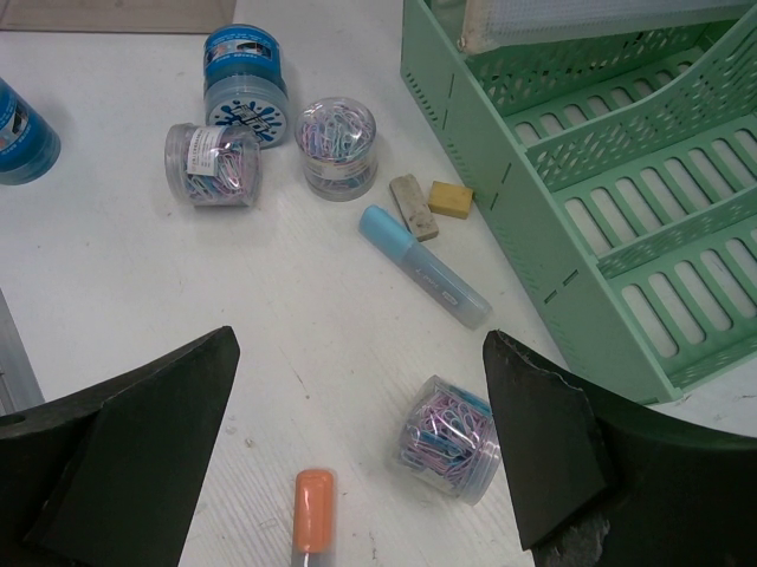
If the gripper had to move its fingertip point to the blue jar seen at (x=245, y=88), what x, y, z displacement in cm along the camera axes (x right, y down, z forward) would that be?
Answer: -9.0, -16.3, 18.3
